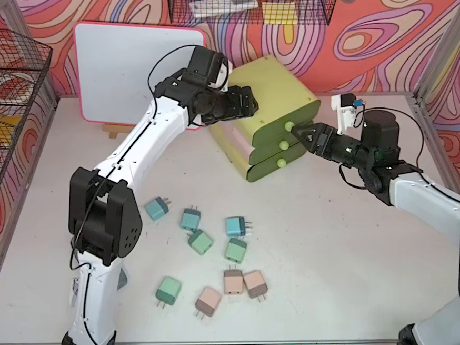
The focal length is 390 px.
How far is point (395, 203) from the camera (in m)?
0.657
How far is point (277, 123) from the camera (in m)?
0.871
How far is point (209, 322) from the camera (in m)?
0.813
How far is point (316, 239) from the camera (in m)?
0.924
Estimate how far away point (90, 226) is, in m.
0.559
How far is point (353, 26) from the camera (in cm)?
108.5
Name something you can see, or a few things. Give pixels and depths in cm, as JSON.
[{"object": "yellow sponge in back basket", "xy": [274, 9], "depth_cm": 92.0}]
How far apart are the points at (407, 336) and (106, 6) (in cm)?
100.0
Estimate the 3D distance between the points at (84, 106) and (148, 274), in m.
0.501
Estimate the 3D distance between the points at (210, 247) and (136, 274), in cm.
17.7
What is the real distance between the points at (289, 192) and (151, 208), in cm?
35.9
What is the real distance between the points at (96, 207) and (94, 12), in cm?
65.2
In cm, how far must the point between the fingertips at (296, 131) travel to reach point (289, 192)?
21.1
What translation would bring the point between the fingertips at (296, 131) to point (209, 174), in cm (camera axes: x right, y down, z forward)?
-20.3, 11.5, 16.1
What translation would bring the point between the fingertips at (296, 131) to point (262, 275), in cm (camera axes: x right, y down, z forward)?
-7.9, 32.1, -1.8
